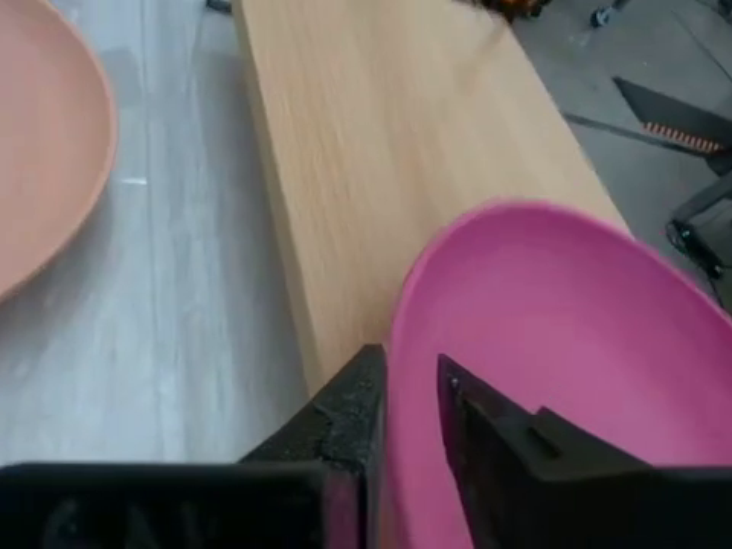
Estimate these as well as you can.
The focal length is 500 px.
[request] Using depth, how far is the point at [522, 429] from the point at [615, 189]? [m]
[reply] 2.315 meters.
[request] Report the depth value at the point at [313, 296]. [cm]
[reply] 14.8 centimeters.
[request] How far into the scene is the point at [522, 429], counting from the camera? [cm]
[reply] 6.8 centimeters.
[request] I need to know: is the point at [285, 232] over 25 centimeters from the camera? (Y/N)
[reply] N.
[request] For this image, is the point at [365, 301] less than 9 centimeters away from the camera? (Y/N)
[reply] N.
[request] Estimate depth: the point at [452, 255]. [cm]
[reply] 16.3 centimeters.
